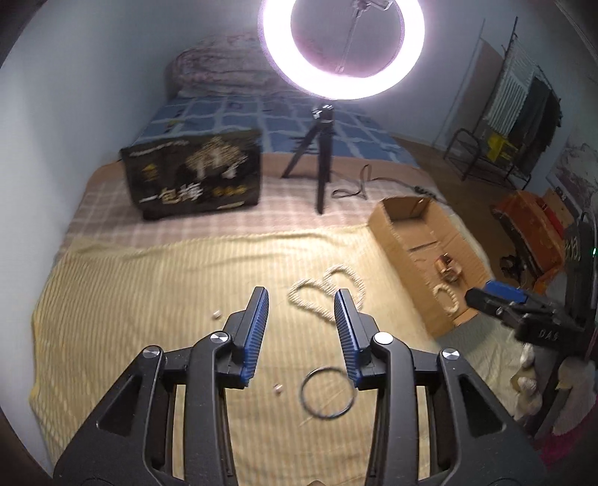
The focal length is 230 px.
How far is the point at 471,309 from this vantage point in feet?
1.090

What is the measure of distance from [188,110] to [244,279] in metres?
0.804

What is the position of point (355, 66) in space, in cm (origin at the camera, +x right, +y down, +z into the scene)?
(8.9, -27.0, 28.7)

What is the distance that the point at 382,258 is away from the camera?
398 mm

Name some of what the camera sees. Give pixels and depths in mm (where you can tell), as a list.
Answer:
- pearl necklace (329, 295)
- tripod (321, 165): 416 mm
- black snack bag (194, 172): 341 mm
- cardboard box (422, 239): 443 mm
- dark bangle (328, 393)

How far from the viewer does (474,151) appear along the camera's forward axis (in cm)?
148.3

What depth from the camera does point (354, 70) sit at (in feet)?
0.958

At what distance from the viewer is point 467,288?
1.229ft

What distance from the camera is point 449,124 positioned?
5.690 feet

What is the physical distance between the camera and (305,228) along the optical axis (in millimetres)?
413

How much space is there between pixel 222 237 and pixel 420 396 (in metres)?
0.398

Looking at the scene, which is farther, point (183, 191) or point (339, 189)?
point (339, 189)

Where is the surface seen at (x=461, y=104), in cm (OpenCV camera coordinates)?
(156.5, -127.0, 154.6)

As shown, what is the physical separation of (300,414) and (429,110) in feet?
7.506

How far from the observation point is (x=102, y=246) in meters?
0.296

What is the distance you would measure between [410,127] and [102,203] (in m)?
2.226

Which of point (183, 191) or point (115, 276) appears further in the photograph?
point (183, 191)

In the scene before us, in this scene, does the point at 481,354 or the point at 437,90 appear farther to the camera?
the point at 437,90
